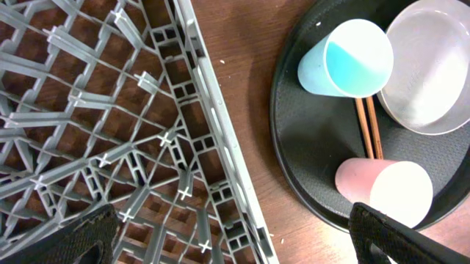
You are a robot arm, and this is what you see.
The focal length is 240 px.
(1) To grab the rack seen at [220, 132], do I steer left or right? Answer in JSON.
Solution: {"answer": "left"}
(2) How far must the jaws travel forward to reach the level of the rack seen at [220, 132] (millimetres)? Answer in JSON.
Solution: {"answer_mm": 133}
